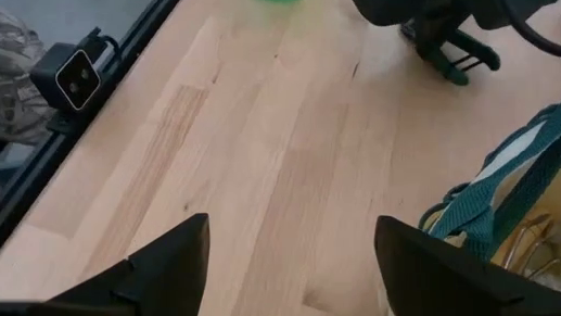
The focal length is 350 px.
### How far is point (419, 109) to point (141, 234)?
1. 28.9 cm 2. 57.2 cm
1.

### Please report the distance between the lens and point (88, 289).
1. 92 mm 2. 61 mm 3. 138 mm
2.

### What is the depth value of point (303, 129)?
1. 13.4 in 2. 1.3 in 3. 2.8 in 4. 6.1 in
1.

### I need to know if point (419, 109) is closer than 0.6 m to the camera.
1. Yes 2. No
1.

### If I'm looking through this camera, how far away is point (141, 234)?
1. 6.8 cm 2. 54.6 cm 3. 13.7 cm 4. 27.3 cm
4.

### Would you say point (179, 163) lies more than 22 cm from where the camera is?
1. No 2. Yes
2.

